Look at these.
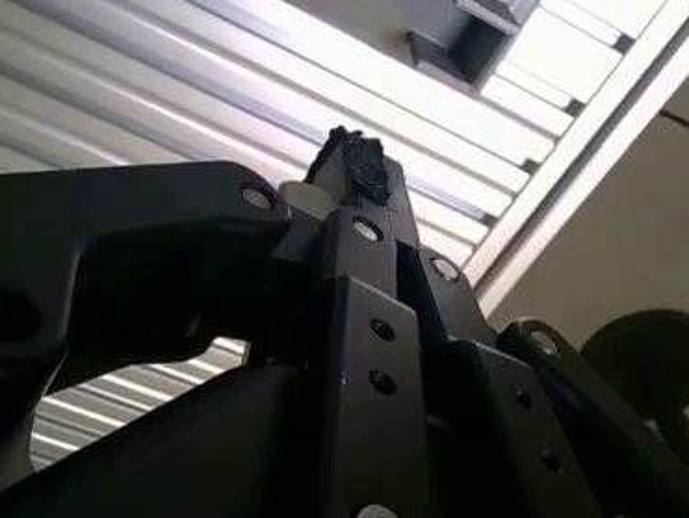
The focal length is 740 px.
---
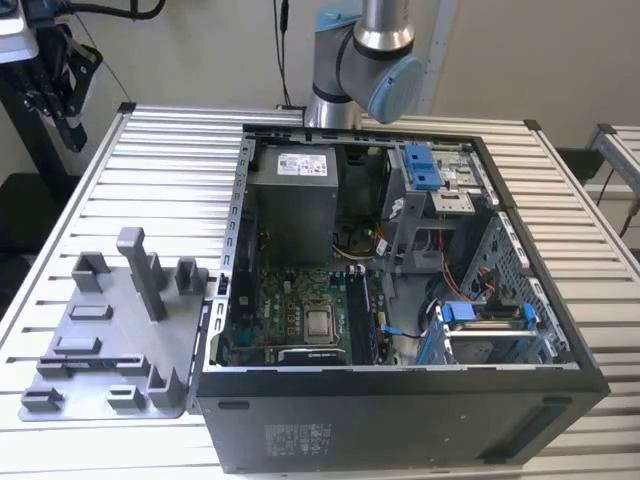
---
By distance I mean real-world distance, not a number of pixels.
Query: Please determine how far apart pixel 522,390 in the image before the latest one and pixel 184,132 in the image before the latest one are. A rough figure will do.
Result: Going straight from pixel 522,390 in the image before the latest one to pixel 184,132 in the image before the latest one covers 32 cm.
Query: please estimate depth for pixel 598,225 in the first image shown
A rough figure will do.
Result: Pixel 598,225 in the first image shown sits 138 cm from the camera.
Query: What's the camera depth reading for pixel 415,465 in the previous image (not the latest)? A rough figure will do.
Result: Seen from the camera, pixel 415,465 in the previous image (not the latest) lies at a depth of 7 cm.
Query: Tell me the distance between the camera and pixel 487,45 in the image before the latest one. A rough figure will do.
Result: Measured from the camera, pixel 487,45 in the image before the latest one is 32 cm away.
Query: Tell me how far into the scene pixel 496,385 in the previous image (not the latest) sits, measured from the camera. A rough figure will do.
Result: The z-distance from the camera to pixel 496,385 in the previous image (not the latest) is 9 cm.
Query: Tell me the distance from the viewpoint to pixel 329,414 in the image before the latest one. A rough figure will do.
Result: The camera is separated from pixel 329,414 in the image before the latest one by 8 cm.
